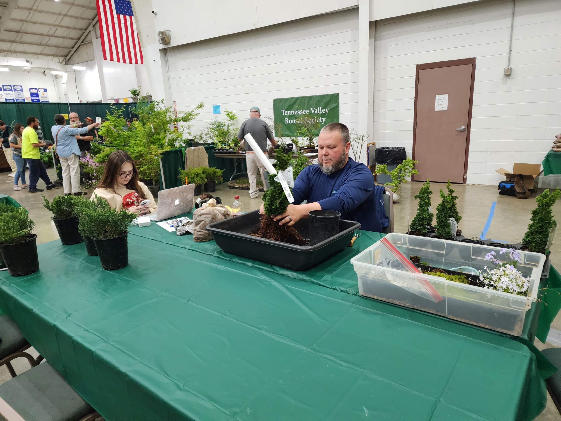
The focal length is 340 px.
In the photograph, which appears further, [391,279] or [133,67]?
[133,67]

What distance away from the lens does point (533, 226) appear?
1.67 metres

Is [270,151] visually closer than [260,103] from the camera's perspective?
Yes

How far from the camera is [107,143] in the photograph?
572 cm

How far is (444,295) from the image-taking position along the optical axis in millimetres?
1027

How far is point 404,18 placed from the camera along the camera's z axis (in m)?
5.87

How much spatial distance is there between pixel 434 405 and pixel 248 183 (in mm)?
6473

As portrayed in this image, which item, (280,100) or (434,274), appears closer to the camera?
(434,274)

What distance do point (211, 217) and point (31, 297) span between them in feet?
2.76

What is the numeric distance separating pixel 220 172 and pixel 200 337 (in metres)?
5.92

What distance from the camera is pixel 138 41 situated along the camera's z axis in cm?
867

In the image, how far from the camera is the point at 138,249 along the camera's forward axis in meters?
1.77

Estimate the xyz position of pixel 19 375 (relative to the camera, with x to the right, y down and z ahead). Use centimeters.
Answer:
(-93, 59, 120)

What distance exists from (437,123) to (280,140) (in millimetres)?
3136

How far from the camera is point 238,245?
154cm

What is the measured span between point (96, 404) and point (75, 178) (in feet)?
21.0

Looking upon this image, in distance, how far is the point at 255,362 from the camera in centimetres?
89

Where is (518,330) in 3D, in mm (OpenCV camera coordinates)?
(659, 332, 933)

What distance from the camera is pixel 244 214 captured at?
1795 millimetres

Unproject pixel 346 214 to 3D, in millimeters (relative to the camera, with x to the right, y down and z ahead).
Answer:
(386, 26, 1959)

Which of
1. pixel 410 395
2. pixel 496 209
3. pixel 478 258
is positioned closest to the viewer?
pixel 410 395

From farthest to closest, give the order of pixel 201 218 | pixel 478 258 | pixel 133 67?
pixel 133 67, pixel 201 218, pixel 478 258

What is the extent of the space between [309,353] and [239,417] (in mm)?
257
